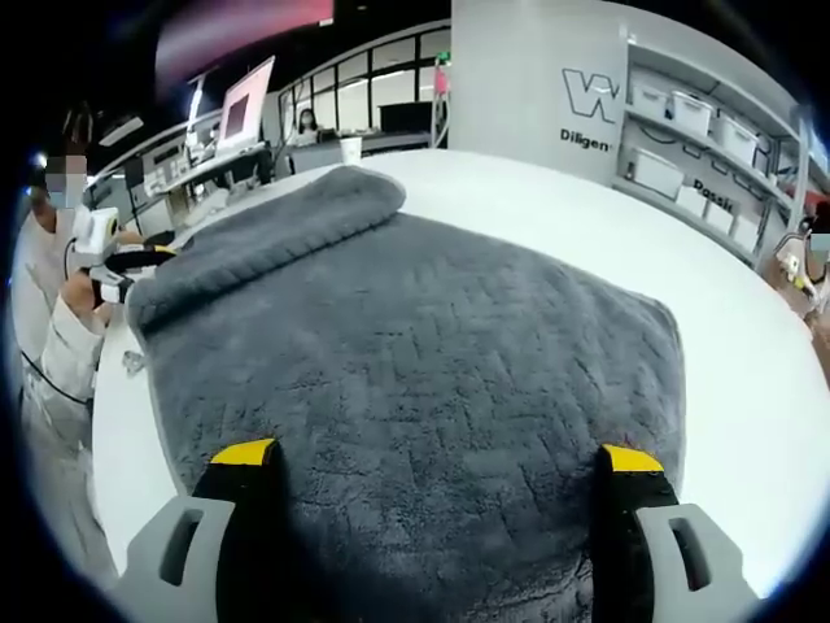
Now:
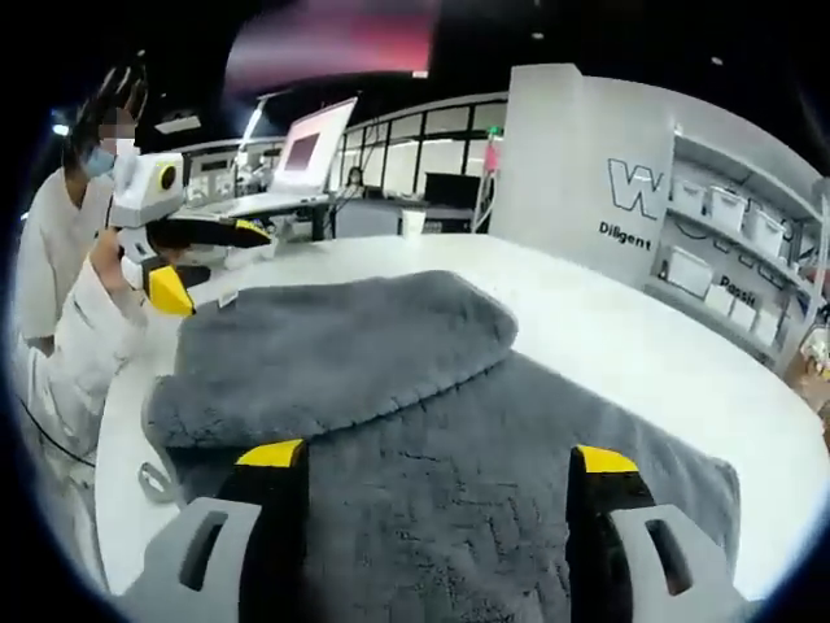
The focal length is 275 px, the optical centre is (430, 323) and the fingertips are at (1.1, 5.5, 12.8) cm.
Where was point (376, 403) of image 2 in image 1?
[276, 256]
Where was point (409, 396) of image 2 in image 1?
[301, 248]
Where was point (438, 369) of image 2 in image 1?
[330, 230]
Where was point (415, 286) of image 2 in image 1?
[323, 184]
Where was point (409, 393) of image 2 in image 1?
[301, 246]
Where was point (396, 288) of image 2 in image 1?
[309, 190]
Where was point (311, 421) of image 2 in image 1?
[228, 272]
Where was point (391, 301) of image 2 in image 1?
[306, 201]
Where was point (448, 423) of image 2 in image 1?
[329, 262]
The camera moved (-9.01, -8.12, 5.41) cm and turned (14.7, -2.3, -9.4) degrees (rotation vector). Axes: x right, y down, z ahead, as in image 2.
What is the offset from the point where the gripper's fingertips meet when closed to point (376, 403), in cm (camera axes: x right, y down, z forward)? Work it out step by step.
Match in image 1: (276, 256)
Lens distortion: too large to triangulate
Depth by eye: about 18.3 cm
Right of the camera: about -3.7 cm
Down from the camera: about 5.5 cm
Offset = (right, down, depth) - fingertips = (-3.7, 5.5, 18.3) - (1.1, 5.5, 12.8) = (-4.8, 0.0, 5.5) cm
Between the fingers? no
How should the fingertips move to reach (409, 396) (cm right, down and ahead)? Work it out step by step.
Match in image 1: (301, 248)
Lens distortion: too large to triangulate
Depth by eye: about 19.7 cm
Right of the camera: about -1.5 cm
Down from the camera: about 5.4 cm
Offset = (right, down, depth) - fingertips = (-1.5, 5.4, 19.7) - (1.1, 5.5, 12.8) = (-2.6, -0.1, 6.9) cm
Between the fingers? no
